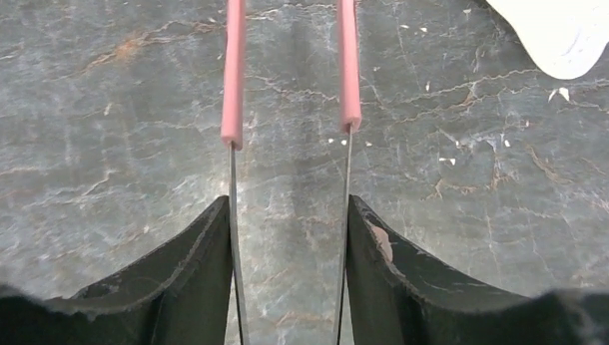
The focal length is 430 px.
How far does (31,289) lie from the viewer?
9.64 inches

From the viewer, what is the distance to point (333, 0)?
0.24 m

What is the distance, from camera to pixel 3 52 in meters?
0.24

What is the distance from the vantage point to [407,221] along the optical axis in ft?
0.79

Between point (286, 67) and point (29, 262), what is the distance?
185 millimetres

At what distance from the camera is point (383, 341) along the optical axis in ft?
0.26

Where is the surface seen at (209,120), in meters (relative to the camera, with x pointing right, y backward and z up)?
(-0.054, -0.242, 0.030)

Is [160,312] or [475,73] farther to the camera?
[475,73]

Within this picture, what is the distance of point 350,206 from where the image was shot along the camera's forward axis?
134 millimetres

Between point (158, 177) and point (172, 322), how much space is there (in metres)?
0.19

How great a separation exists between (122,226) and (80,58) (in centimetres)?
10.0

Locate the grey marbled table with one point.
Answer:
(64, 163)

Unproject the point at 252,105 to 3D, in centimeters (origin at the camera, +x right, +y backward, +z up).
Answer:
(-3.0, -24.1, 3.8)

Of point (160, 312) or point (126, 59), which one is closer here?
point (160, 312)

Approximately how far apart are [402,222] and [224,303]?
0.481ft

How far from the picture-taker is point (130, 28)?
9.52 inches

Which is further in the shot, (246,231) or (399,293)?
(246,231)

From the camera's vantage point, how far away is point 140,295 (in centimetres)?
7.2
